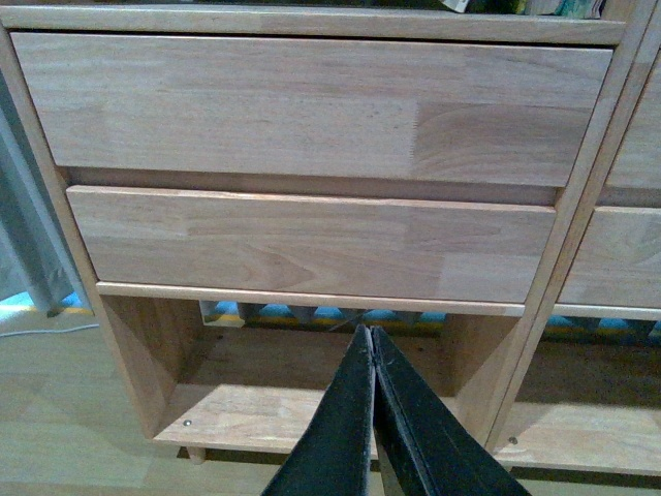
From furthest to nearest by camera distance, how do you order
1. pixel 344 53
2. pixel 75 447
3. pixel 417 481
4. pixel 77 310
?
pixel 77 310 → pixel 75 447 → pixel 344 53 → pixel 417 481

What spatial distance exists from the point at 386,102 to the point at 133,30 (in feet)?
0.77

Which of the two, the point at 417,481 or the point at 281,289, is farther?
the point at 281,289

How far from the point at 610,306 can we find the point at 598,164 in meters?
0.20

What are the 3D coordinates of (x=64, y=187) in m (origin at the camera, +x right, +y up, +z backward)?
(-0.293, 0.073, -0.451)

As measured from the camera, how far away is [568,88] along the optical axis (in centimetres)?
36.4

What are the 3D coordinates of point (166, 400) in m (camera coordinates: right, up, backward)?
(-0.296, -0.265, -0.742)

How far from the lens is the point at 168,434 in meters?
0.69

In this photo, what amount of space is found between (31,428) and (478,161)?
3.039ft

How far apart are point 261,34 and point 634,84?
1.092 ft

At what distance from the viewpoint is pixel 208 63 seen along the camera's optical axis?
370 millimetres

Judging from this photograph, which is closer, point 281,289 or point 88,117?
point 88,117

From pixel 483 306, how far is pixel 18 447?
0.86 meters

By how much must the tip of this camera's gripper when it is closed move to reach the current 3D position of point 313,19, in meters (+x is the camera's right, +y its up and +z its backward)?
(-0.023, 0.220, -0.244)

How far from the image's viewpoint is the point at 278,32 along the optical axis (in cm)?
35.4

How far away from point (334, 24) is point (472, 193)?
213mm

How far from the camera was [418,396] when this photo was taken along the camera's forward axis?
0.244 ft

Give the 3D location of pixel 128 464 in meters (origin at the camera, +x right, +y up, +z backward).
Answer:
(-0.363, -0.379, -0.736)

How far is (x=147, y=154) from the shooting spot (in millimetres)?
422

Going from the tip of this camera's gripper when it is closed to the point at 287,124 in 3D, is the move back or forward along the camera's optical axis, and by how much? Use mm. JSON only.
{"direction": "forward", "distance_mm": 294}

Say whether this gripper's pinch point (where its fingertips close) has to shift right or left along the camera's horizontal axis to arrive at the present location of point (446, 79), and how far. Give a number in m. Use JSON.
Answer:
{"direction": "right", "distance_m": 0.095}

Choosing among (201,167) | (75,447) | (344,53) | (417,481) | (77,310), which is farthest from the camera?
(77,310)

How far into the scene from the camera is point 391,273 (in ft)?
1.58

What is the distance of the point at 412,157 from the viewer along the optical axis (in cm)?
40.6

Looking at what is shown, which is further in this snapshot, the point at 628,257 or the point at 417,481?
the point at 628,257

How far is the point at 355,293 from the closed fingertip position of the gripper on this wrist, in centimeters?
40.2

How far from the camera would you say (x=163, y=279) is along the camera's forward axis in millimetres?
511
